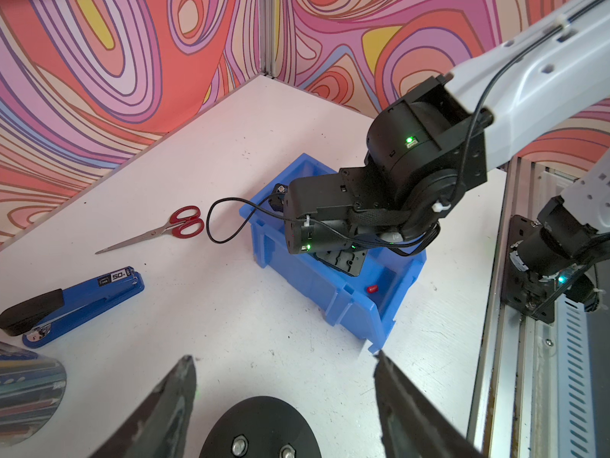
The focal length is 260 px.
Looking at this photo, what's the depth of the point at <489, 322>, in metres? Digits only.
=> 0.42
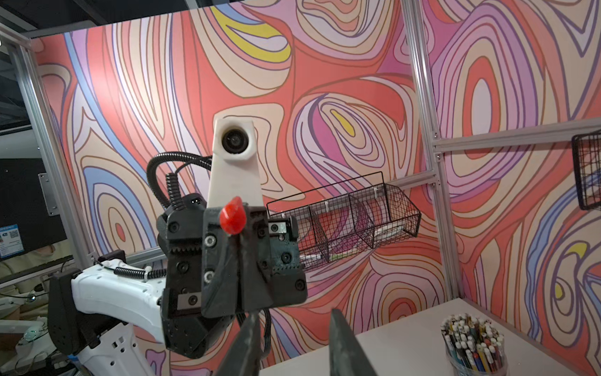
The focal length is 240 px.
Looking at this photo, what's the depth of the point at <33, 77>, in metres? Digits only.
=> 0.54
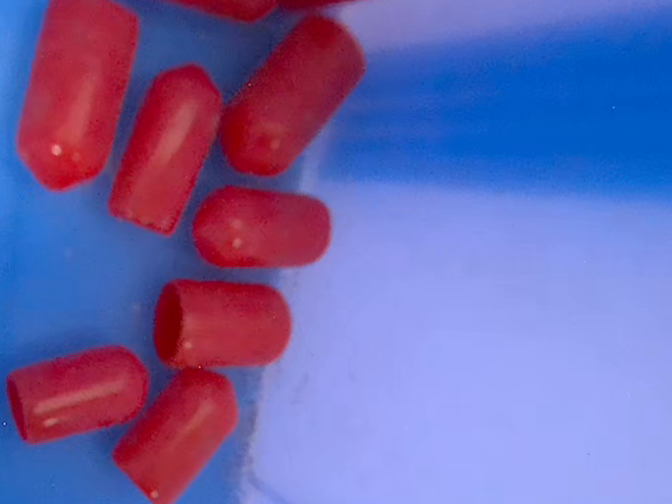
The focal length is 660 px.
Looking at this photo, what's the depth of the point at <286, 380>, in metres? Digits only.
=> 0.10
